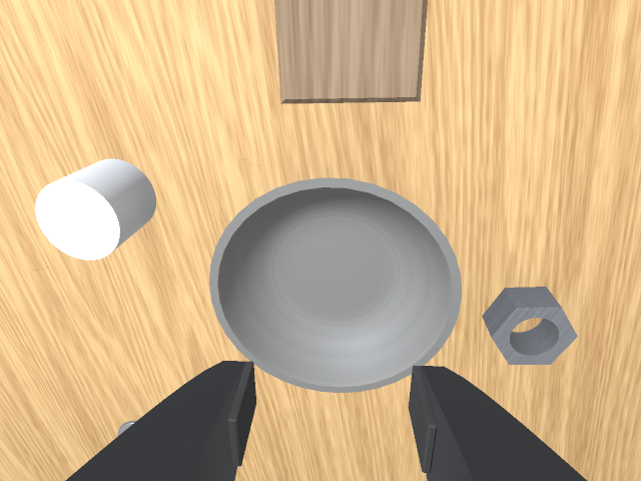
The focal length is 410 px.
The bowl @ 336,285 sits 159 millimeters from the camera.
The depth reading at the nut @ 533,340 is 159 millimeters.
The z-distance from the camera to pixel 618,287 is 153 millimeters.
